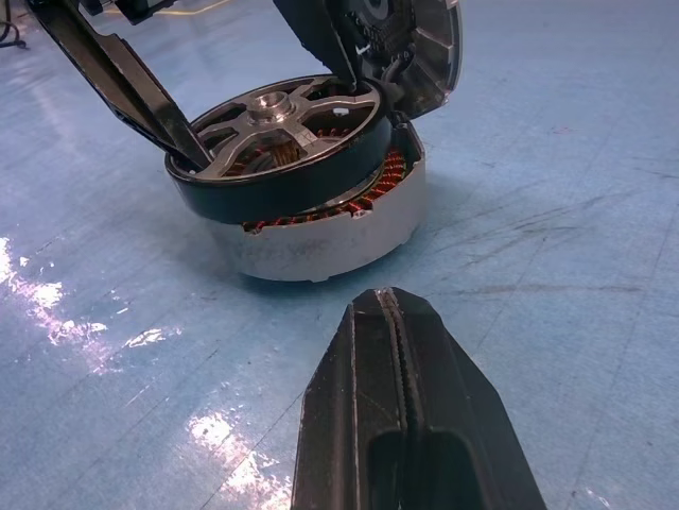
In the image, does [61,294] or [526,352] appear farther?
[61,294]

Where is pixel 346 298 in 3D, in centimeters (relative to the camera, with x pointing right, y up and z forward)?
(0.5, -1.6, 15.4)

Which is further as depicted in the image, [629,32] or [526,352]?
[629,32]

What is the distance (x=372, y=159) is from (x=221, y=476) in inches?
4.22

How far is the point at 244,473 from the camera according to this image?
113mm

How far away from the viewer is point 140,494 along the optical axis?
0.113 meters

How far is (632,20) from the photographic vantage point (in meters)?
0.305

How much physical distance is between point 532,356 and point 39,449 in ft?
0.499

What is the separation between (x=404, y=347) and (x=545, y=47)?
1.014 ft

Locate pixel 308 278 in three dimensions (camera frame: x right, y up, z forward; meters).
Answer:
(-0.009, -0.008, 0.150)

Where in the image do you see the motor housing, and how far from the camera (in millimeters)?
(319, 239), 141 millimeters

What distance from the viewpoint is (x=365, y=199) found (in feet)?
0.471

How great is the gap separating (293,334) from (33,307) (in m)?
0.119

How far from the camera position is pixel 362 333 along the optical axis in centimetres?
7.7

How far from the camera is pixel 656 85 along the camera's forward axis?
0.749 ft

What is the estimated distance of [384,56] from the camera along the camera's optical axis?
16.0 cm

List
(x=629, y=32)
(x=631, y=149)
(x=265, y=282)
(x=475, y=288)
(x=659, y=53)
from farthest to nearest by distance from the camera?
(x=629, y=32), (x=659, y=53), (x=631, y=149), (x=265, y=282), (x=475, y=288)

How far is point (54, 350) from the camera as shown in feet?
0.519
